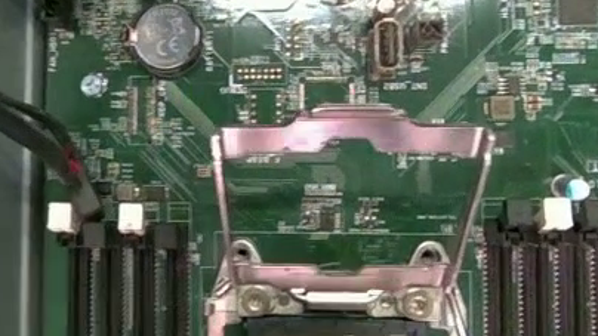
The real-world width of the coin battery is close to 0.9 inches.
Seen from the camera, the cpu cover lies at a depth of 5.0 inches.
